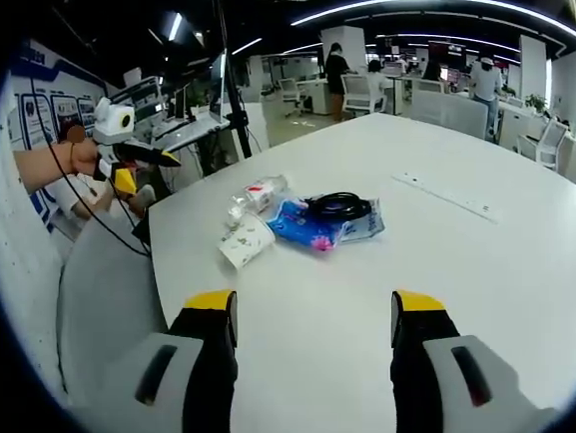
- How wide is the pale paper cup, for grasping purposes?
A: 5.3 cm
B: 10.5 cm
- A
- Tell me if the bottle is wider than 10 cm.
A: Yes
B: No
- B
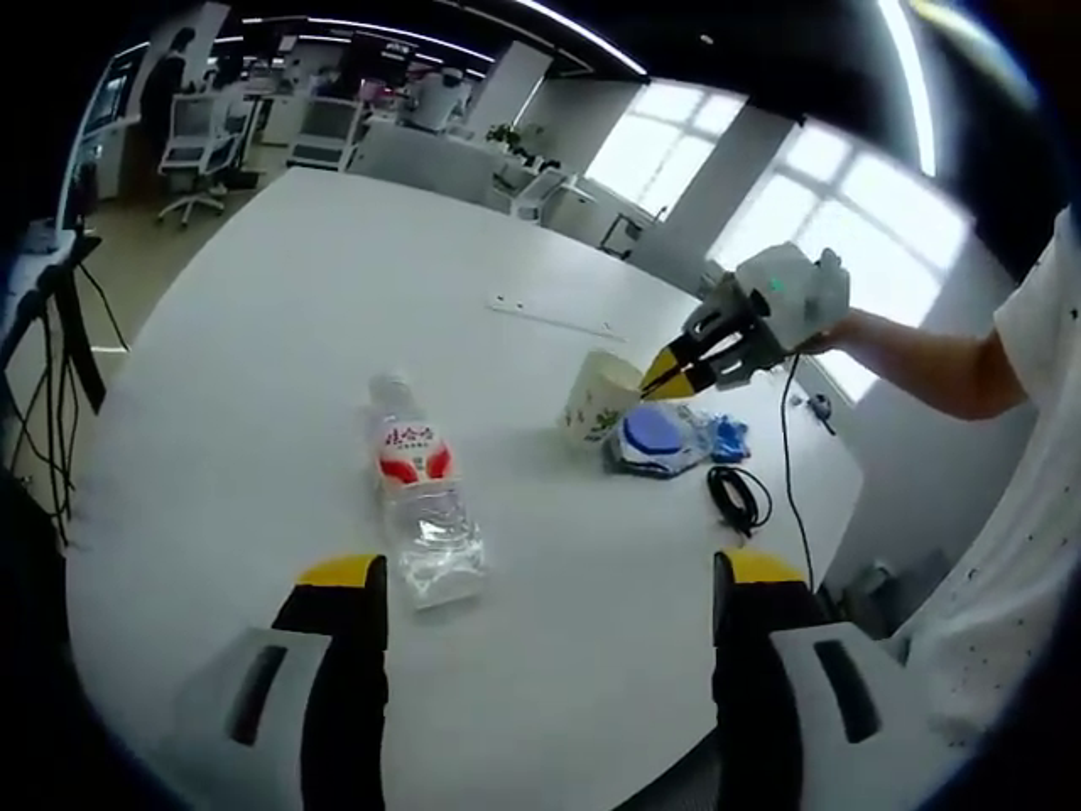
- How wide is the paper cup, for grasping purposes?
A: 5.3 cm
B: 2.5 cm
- A
